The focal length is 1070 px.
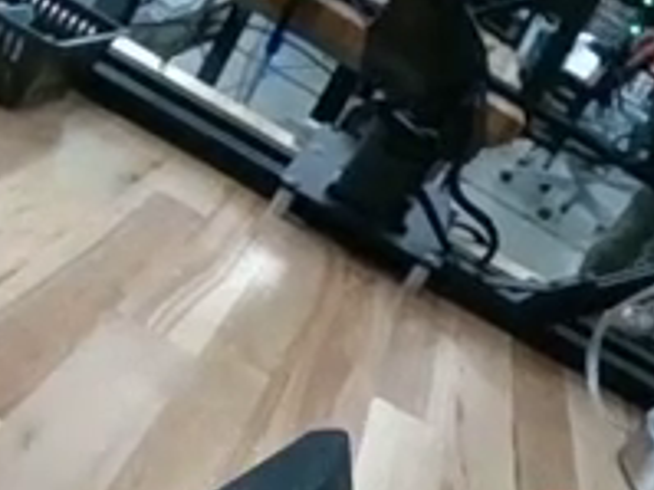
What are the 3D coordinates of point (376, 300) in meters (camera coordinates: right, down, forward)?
(0.035, 0.038, 0.707)

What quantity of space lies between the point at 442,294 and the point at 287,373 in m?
0.245

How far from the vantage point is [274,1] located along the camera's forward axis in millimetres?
1735

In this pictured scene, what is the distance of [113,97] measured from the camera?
0.776 m

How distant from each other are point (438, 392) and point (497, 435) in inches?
1.70

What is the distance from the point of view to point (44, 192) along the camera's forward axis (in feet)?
1.996

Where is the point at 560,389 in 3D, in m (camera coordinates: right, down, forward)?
(0.166, 0.102, 0.732)

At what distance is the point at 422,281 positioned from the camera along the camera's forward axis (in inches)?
30.02

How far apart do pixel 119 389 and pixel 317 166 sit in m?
0.377

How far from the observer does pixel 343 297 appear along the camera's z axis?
686 mm

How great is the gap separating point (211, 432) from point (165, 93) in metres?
0.391

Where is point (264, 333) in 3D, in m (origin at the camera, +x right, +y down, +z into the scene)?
(-0.031, 0.049, 0.586)

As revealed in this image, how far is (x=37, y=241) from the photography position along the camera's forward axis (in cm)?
55.3

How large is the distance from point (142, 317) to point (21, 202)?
0.100 meters

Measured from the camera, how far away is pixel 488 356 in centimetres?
72.1

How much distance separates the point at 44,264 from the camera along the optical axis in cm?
53.6

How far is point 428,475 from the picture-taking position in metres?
0.534
